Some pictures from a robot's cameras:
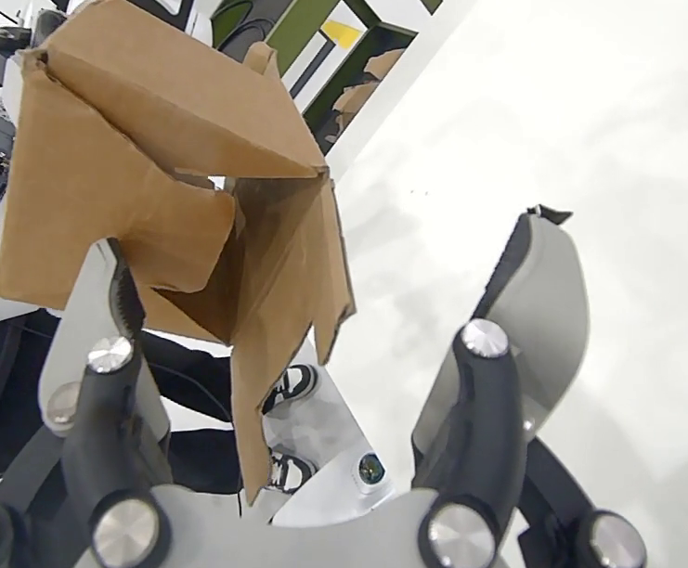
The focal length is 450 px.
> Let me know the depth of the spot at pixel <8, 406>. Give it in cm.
71.6 cm
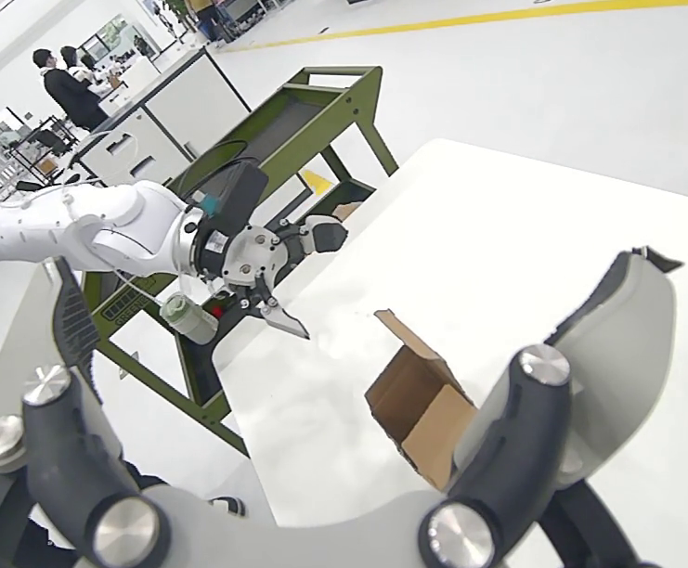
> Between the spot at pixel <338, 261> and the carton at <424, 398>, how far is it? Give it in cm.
37.4 cm
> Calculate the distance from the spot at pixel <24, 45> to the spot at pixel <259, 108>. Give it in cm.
614.6 cm
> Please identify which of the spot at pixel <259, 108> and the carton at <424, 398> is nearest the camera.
the carton at <424, 398>
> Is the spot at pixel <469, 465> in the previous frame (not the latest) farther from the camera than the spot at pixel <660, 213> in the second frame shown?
no
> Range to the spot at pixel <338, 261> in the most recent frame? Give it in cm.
79.7 cm
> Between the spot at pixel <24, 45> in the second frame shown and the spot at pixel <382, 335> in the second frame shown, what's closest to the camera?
the spot at pixel <382, 335> in the second frame shown
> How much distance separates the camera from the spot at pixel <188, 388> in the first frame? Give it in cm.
108.7 cm
